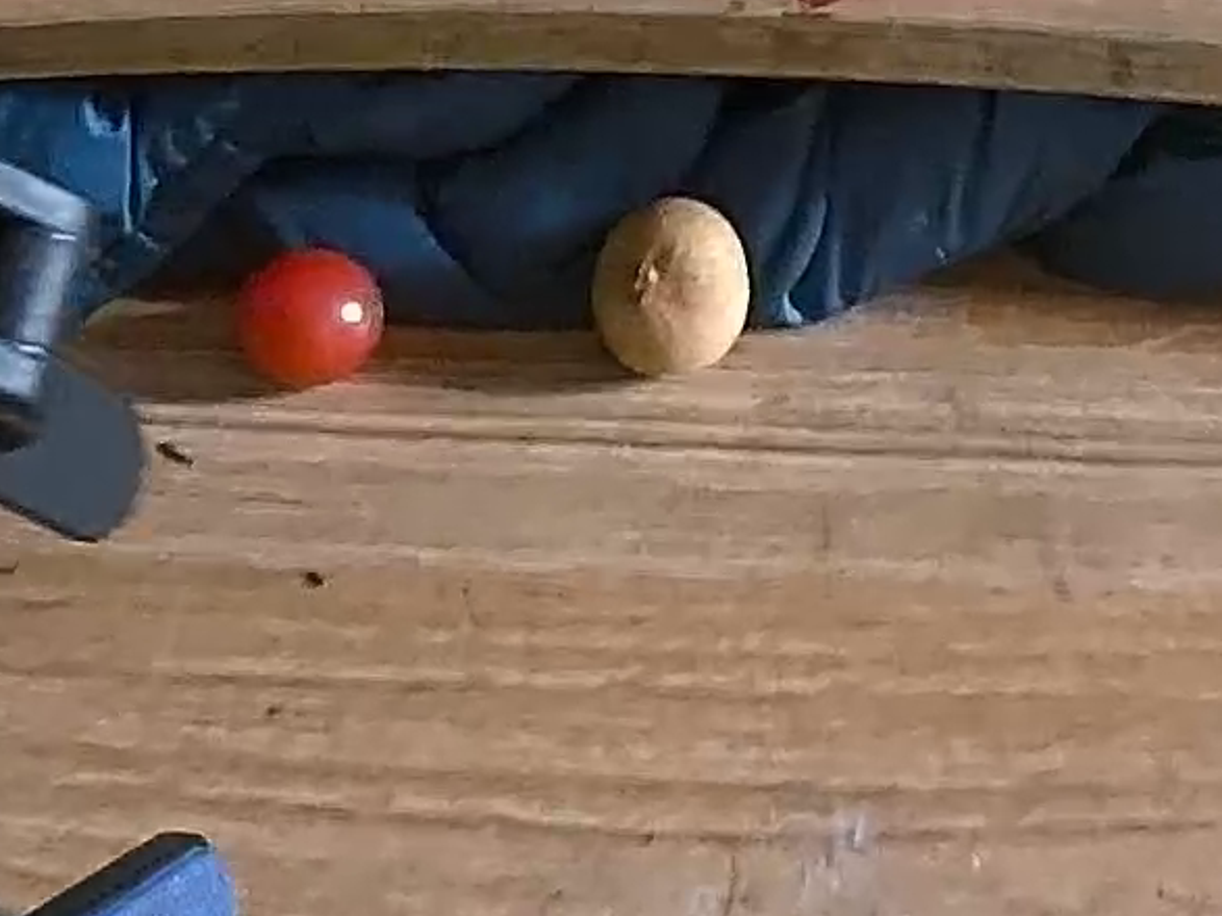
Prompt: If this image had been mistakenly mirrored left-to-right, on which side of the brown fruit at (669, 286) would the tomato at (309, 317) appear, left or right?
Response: Right.

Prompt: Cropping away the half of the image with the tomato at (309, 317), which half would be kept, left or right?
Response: Right.

